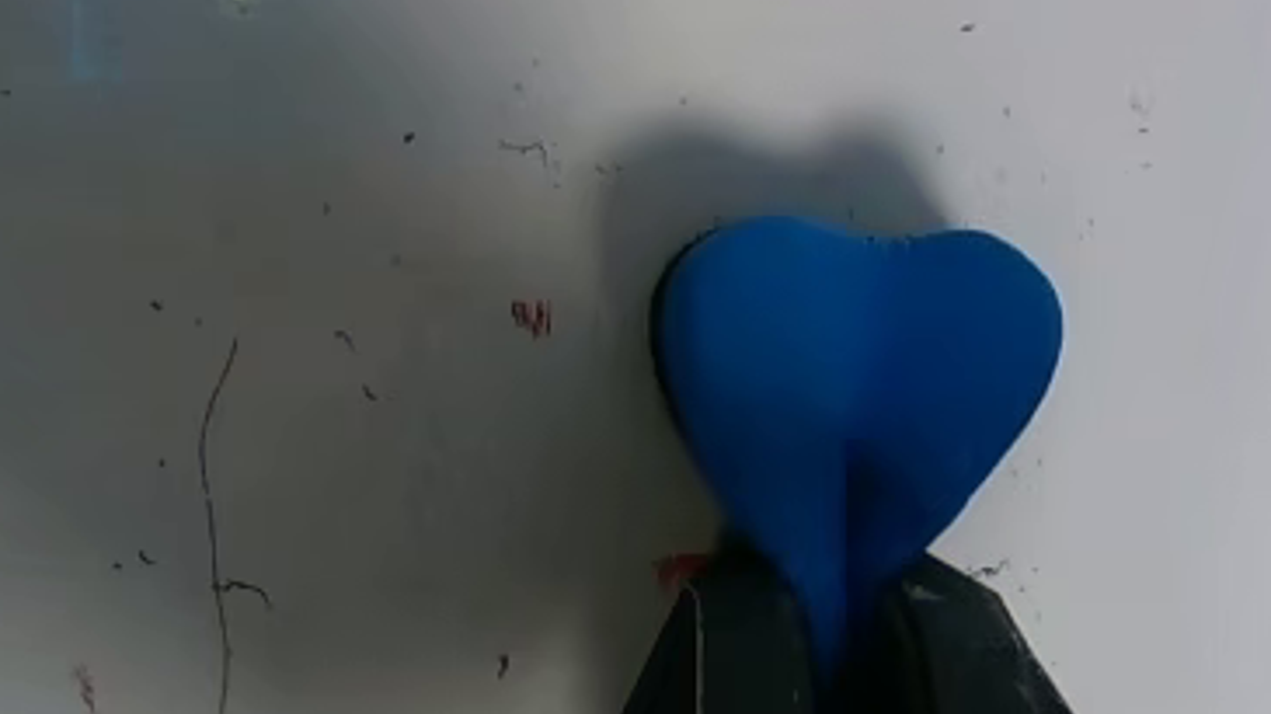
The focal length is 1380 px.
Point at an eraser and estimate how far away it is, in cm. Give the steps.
Pixel: (858, 381)
Endpoints: (671, 270), (968, 500)
Size in the image = √((968 − 671)² + (500 − 270)²) = 376 px
True size ≈ 3.3 cm
Distance = focal length × true size / size in the image = 1380 × 3.3 / 376 = 12.1 cm
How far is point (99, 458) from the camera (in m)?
0.118
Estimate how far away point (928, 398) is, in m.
0.121
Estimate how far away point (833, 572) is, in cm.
11.8
